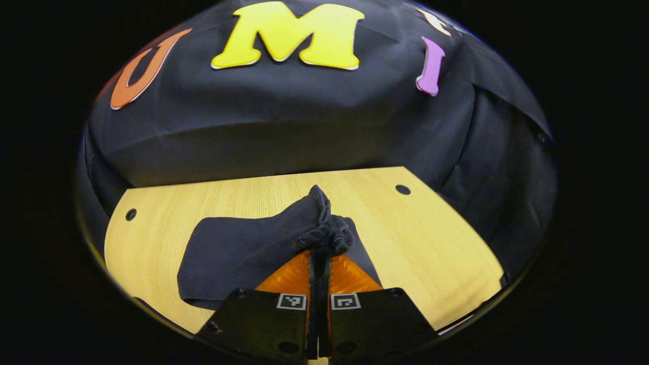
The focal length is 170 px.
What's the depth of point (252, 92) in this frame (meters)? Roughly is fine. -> About 0.31 meters from the camera.
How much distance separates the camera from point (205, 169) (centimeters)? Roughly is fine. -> 41 centimeters.
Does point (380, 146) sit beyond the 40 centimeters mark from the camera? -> Yes
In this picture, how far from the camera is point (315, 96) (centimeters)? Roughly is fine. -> About 37 centimeters from the camera.
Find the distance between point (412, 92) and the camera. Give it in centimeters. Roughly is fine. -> Its depth is about 43 centimeters.
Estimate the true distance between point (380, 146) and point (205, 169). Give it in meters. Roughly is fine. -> Roughly 0.61 meters.
